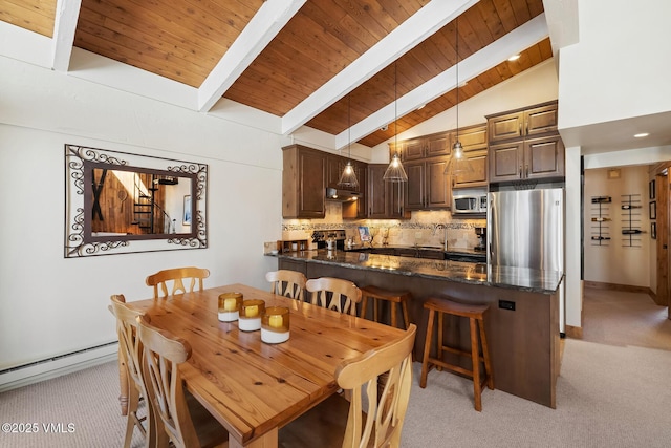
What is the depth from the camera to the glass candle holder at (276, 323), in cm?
143.8
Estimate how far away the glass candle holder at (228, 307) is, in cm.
172.6
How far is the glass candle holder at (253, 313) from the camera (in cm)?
160.2
